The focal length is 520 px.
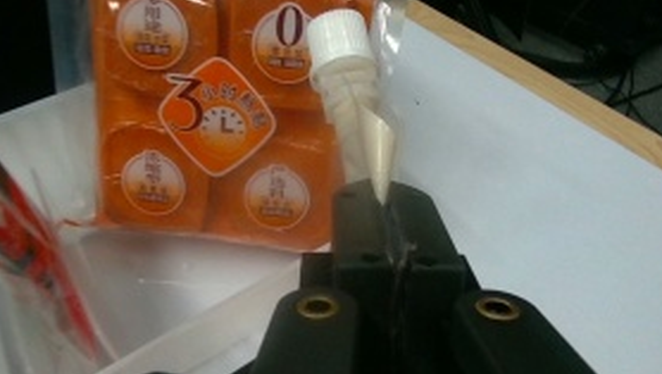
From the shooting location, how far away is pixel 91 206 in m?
0.30

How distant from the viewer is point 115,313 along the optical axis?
0.29 meters

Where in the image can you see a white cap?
(339, 36)

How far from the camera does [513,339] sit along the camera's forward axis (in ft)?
0.22

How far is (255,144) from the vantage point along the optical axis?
0.889 ft

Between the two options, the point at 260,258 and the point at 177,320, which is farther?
the point at 260,258

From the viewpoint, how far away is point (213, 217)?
0.29 metres

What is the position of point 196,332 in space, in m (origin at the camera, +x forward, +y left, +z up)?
(0.233, 0.061, -0.066)

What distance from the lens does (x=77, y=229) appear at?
31.9cm

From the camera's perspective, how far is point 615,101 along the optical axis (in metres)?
1.44

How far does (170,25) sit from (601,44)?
58.75 inches

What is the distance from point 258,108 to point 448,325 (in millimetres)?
205

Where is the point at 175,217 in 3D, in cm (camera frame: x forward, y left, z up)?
(28.7, 8.7, -1.7)

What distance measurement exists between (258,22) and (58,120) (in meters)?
0.13

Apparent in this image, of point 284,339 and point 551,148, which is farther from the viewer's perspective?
point 551,148

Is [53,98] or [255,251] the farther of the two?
[255,251]

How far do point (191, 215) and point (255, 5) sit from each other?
0.382 ft

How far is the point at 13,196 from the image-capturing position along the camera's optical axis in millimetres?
191

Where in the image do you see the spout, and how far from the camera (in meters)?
(379, 158), 0.103 meters
